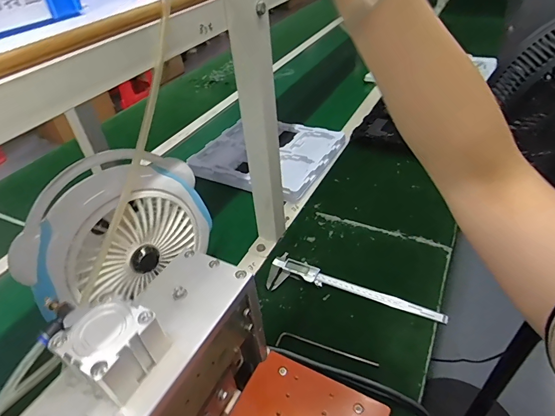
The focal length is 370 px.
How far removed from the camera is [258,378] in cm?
38.8

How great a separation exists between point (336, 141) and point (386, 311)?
0.474 m

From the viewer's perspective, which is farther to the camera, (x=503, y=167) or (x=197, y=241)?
(x=197, y=241)

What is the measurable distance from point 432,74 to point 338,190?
0.563m

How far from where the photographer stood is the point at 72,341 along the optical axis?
0.794 feet

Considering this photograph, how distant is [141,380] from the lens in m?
0.257

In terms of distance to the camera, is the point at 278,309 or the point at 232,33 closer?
the point at 232,33

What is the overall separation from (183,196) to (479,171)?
0.380 meters

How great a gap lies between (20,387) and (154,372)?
0.295ft

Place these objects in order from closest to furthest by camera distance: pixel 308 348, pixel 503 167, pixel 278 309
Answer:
pixel 503 167
pixel 308 348
pixel 278 309

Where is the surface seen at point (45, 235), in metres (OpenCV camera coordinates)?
(-0.270, 0.032, 0.425)

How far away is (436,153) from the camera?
1.002 ft

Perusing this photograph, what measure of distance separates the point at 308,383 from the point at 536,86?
1.496 feet

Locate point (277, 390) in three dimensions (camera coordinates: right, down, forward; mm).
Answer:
(0, 189, 378)

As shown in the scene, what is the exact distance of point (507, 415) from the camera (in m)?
1.051

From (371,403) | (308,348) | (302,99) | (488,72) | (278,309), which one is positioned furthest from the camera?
(488,72)

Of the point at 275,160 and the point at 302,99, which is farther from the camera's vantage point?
the point at 302,99

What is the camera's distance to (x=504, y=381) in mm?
1055

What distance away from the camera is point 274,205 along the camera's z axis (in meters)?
0.629

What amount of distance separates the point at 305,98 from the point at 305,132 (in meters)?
0.085

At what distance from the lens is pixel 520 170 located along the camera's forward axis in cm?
29.3

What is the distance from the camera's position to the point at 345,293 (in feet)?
1.937

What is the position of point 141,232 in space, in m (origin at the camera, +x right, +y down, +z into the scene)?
(-0.181, 0.033, 0.486)
